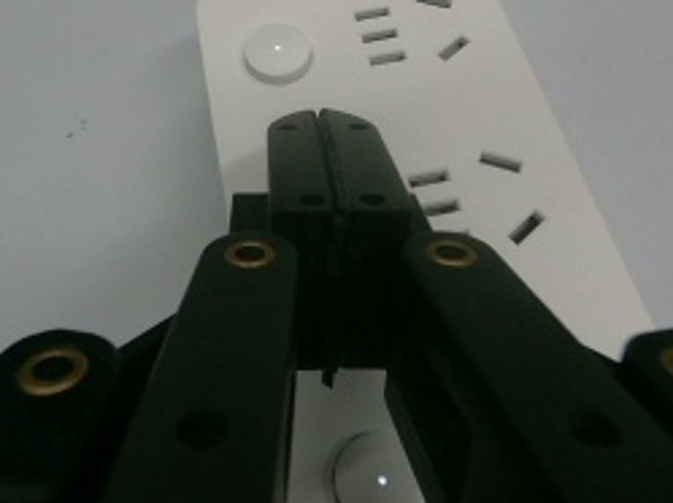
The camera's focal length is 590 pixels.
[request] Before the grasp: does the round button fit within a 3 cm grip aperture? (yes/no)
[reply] Yes.
